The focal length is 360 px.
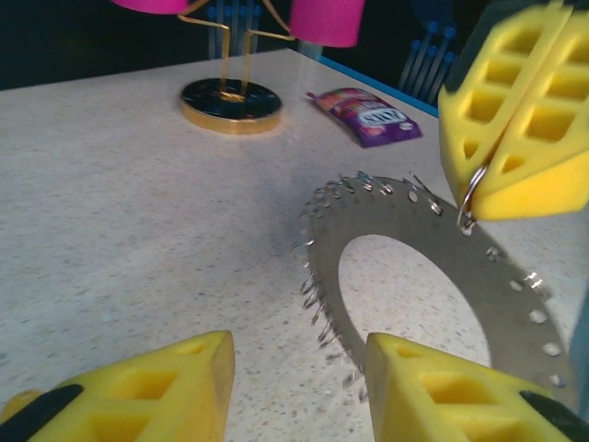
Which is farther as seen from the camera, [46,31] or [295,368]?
[46,31]

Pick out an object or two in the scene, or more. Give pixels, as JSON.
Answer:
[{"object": "keyring", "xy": [386, 210]}]

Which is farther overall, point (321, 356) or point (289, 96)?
point (289, 96)

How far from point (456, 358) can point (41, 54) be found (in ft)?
2.094

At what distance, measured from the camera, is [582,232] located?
46.4 centimetres

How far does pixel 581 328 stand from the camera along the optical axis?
0.344m

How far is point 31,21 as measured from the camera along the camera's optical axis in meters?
0.475

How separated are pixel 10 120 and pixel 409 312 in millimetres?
516

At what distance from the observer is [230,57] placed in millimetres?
738

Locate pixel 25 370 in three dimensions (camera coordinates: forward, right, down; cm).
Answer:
(23.2, -17.6, 9.8)

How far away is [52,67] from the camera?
522 mm

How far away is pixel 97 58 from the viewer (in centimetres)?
55.7

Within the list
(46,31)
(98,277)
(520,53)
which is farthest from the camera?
(46,31)

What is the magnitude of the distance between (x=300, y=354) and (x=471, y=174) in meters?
0.208

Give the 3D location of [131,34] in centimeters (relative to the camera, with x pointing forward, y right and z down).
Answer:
(57.5, -26.5, -30.1)

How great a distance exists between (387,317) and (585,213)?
0.393m

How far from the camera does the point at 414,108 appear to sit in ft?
2.288

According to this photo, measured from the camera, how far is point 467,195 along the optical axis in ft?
0.357
